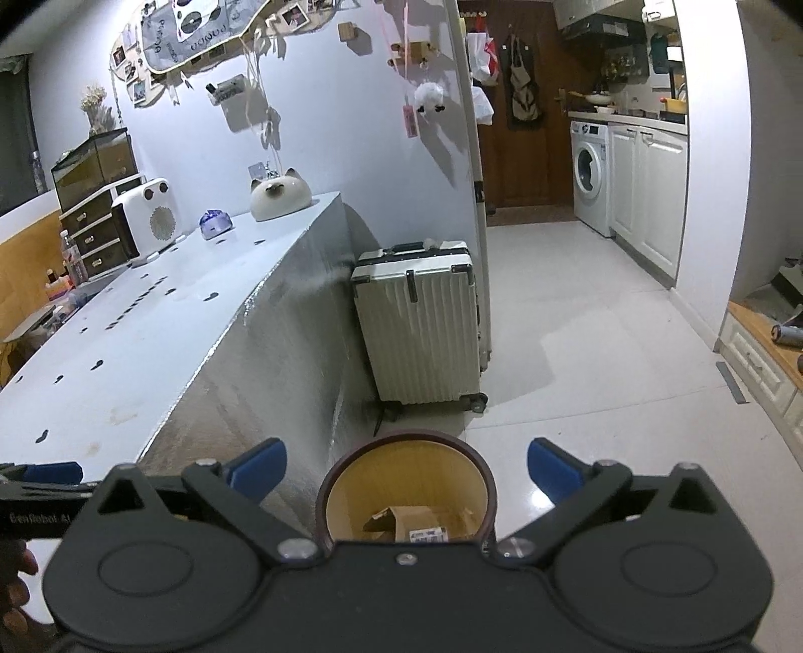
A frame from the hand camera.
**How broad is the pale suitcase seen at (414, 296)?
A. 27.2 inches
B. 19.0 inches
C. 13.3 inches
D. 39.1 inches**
C

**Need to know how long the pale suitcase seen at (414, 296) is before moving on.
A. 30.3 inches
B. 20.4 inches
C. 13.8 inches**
B

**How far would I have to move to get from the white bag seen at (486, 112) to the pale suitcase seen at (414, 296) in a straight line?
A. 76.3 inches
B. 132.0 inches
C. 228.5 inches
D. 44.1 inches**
A

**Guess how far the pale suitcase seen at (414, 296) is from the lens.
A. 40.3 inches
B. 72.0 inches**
A

